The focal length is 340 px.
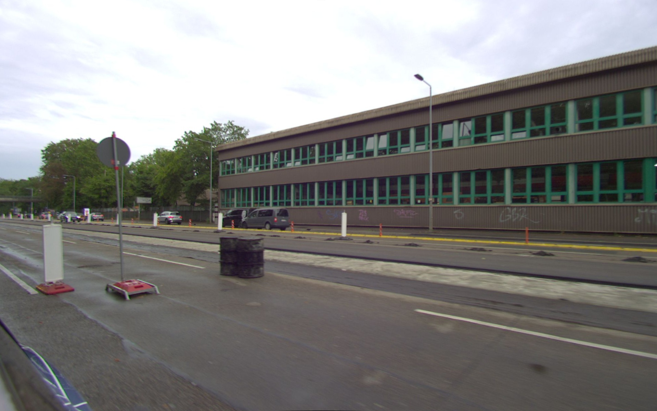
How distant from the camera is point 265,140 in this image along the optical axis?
40.3m

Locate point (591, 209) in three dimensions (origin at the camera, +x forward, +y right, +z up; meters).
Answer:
(20.59, 16.17, -0.28)

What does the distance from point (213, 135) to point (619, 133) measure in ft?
147

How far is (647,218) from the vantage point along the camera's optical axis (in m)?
19.0

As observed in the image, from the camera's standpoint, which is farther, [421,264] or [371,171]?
[371,171]

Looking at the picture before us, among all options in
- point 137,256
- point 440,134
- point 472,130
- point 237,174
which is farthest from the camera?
point 237,174

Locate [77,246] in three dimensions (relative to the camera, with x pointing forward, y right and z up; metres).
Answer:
(16.97, -12.22, -2.02)

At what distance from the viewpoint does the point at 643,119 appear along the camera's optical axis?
22455 mm

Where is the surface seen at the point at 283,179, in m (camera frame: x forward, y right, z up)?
(38.61, -4.49, 2.72)

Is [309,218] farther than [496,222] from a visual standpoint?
Yes

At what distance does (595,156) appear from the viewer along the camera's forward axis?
67.3 ft

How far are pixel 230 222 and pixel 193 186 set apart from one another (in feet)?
85.7

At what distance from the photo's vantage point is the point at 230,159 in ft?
150

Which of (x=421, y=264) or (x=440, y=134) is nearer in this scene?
(x=421, y=264)

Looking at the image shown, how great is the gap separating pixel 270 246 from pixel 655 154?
70.4 ft

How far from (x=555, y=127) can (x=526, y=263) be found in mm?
17230

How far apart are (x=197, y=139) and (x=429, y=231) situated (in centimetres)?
3668

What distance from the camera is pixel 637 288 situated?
20.8 ft

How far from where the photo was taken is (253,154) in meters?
42.3

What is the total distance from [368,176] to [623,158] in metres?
17.6

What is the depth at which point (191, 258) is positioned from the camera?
475 inches

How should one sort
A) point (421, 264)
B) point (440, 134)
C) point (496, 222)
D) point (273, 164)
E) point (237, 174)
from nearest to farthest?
point (421, 264)
point (496, 222)
point (440, 134)
point (273, 164)
point (237, 174)

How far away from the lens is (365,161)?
31353 mm
